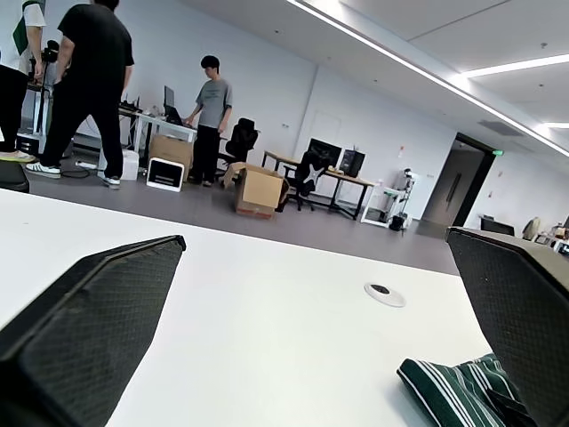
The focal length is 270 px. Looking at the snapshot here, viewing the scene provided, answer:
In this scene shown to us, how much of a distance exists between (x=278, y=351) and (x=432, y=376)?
15.3 cm

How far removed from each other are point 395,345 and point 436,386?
0.337ft

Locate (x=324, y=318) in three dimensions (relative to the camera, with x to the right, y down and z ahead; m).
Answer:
(0.043, 0.123, 0.367)

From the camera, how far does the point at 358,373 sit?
0.28 meters

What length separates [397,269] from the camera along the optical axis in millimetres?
679

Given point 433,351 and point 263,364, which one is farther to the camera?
point 433,351

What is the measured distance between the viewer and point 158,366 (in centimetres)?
21.9

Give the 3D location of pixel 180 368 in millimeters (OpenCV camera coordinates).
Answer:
(-94, 117, 224)

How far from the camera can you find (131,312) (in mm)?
69

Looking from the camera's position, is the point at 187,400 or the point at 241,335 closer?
the point at 187,400

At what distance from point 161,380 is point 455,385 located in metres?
0.27

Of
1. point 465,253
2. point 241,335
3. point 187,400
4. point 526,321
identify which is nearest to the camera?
point 526,321

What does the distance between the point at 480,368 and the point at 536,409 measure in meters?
0.32

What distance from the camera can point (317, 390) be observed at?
0.25 meters

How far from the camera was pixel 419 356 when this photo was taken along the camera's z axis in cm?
34.6

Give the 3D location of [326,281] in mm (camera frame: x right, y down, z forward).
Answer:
(59, 95, 477)

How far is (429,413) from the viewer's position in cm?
24.6

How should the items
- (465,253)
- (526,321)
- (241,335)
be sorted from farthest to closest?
(241,335) → (465,253) → (526,321)

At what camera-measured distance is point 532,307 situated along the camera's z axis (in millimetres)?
61

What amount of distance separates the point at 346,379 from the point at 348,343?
0.06 m

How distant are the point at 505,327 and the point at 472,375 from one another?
0.971 feet

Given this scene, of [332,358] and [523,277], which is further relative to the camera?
[332,358]

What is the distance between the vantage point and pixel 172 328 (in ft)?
0.86
